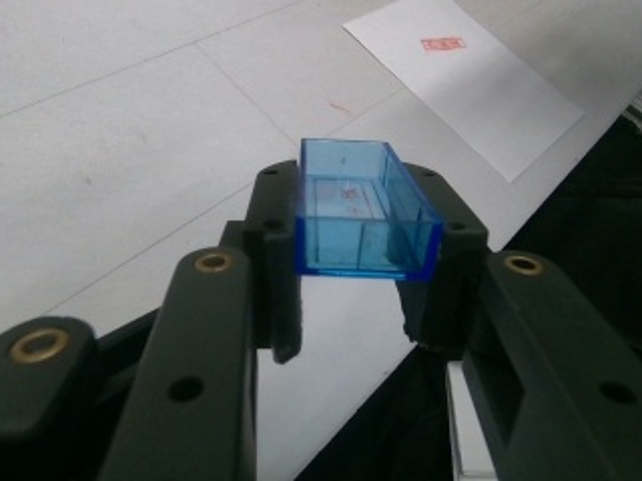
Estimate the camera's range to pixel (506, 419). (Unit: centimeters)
Estimated at 7.1 centimeters.
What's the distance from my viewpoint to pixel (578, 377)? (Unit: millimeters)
It's roughly 54 millimeters from the lens.
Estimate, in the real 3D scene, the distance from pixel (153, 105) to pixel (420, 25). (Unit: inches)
~7.8 inches
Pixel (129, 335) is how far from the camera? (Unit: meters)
It's 0.073 meters away.
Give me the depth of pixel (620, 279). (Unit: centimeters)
Pixel (620, 279) sits about 24.8 centimeters away.
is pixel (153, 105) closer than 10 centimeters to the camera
No.
